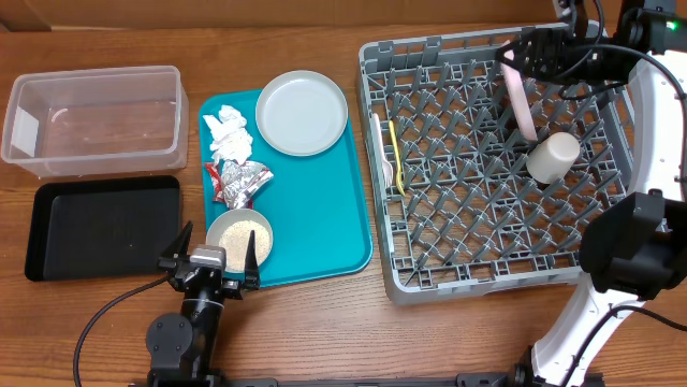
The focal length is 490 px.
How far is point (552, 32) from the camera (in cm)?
66.7
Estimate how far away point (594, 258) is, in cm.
53.7
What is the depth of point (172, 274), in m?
0.68
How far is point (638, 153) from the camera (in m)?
0.54
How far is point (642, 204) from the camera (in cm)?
47.5
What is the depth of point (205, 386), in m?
0.64
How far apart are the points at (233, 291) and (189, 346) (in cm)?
12.3
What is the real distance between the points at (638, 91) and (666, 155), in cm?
9.9
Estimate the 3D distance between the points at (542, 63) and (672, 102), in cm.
20.0
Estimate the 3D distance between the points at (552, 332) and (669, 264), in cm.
20.1
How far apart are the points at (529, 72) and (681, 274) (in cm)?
32.3
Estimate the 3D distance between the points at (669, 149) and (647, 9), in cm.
21.6
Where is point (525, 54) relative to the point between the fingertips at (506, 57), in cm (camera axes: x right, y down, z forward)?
3.4, -0.8, 1.1
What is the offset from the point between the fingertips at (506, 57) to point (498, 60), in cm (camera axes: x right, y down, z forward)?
-2.1, 1.3, -3.0
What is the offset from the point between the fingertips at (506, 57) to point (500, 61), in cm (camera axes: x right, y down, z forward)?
-1.9, 1.6, -3.3
